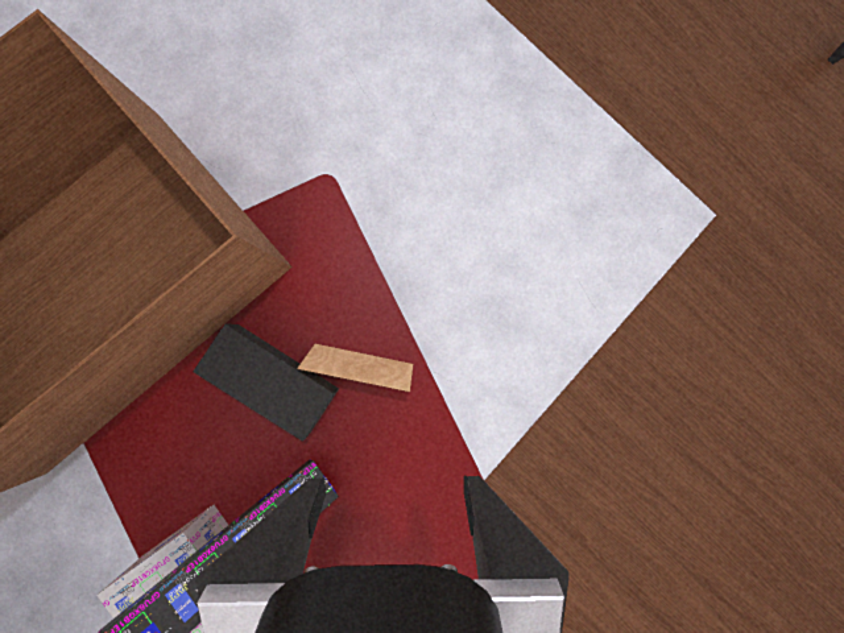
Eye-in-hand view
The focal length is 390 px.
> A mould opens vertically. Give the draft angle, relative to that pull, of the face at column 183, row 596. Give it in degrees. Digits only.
62
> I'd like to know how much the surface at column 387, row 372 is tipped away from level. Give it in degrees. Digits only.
67
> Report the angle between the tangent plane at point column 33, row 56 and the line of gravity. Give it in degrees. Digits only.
0
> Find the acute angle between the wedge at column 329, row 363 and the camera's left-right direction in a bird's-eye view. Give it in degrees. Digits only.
12
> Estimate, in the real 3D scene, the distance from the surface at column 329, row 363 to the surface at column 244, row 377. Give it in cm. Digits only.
9.5
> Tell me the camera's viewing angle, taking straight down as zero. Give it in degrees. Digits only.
3
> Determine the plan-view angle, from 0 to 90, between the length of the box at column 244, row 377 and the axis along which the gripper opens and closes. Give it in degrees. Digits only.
33
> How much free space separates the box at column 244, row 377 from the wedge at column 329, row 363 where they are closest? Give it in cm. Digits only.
0.7
